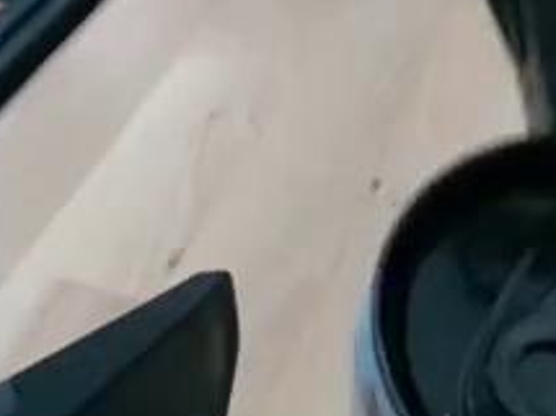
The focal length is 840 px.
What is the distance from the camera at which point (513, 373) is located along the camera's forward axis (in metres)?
0.09

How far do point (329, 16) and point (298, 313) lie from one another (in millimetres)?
152

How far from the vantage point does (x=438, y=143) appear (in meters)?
0.32

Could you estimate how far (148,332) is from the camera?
91 millimetres

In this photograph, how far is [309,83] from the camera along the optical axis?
13.50 inches

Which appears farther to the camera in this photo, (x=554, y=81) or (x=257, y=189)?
(x=257, y=189)

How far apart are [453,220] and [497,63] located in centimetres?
26.3

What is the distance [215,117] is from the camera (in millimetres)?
333

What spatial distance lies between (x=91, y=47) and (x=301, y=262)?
0.459 feet

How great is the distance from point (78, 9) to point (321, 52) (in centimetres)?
10.7

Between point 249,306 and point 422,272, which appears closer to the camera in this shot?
point 422,272

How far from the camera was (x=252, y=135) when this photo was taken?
12.80 inches

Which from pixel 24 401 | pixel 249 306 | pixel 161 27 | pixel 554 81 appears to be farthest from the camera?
pixel 161 27

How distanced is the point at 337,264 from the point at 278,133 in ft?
0.21

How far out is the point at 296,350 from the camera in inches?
10.49

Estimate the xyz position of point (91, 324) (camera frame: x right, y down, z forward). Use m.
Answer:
(-0.056, 0.036, 0.277)

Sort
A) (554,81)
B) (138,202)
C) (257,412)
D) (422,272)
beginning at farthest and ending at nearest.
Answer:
(138,202)
(257,412)
(554,81)
(422,272)

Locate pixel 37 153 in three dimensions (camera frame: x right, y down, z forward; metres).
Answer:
(-0.085, -0.020, 0.324)

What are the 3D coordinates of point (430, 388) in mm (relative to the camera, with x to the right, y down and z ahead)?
(17, 20, 90)

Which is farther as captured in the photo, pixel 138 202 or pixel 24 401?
pixel 138 202

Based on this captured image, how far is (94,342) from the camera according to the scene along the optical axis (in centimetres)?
8.9

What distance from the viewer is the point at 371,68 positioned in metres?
0.35

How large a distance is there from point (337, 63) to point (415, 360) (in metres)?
0.27
